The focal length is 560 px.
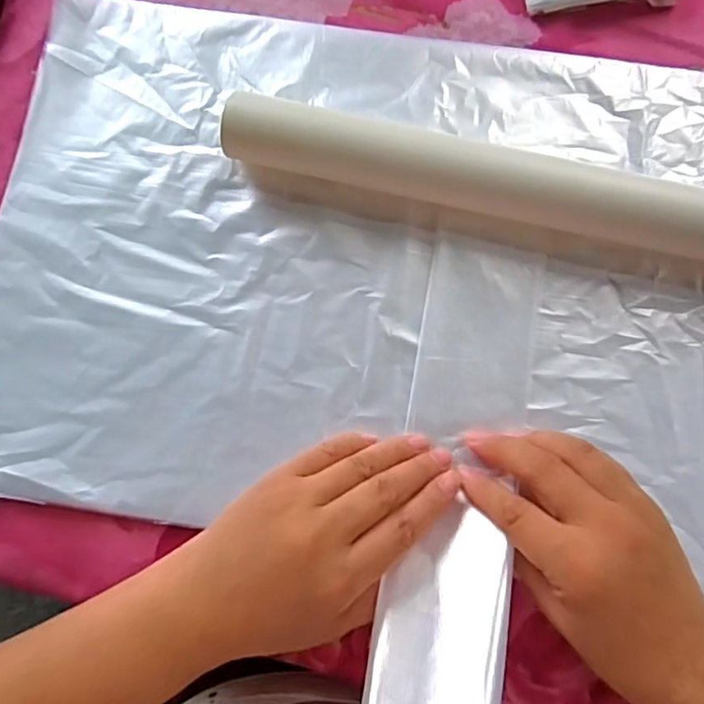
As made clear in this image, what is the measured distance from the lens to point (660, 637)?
0.780 feet

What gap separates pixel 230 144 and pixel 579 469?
24.7cm

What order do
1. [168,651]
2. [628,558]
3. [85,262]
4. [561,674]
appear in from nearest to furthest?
[628,558]
[168,651]
[561,674]
[85,262]

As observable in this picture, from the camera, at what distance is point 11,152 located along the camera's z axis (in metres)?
0.34

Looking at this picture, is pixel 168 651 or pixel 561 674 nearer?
pixel 168 651

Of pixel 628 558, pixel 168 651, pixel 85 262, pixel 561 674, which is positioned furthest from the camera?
pixel 85 262

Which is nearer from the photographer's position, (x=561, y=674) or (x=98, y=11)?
(x=561, y=674)

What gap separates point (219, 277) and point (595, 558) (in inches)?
9.28

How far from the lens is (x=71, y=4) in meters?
0.34

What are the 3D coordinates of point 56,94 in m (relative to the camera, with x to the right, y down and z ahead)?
(-0.182, -0.162, 0.340)

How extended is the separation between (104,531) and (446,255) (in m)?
0.24

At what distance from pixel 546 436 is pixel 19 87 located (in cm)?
37.9

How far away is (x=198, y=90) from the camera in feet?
1.11

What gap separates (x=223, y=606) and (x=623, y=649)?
16.8 cm

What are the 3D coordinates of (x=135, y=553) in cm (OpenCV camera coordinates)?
(-11.0, 10.0, 31.9)

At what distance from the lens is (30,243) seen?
0.34 m

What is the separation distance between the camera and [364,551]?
26.1 cm

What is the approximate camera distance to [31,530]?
1.073ft

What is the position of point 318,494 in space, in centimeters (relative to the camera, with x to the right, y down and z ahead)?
(-1.4, 6.2, 26.9)

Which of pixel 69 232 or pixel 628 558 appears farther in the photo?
pixel 69 232

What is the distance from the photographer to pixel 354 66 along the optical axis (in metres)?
0.33

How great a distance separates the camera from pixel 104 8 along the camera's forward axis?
0.34 metres

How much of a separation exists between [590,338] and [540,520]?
0.357ft
